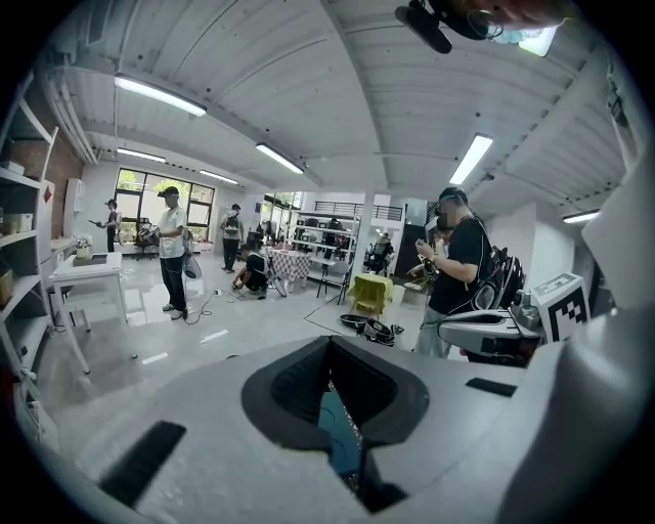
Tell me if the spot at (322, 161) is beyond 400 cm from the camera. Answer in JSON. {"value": false}
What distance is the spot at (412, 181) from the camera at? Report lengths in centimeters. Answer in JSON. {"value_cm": 307.4}
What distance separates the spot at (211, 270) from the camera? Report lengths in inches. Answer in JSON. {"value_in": 133.9}
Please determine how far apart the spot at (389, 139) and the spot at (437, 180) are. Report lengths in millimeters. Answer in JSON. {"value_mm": 1574}
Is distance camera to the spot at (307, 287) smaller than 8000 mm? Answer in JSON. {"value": true}
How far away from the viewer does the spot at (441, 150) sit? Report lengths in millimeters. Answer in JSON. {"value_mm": 1809}
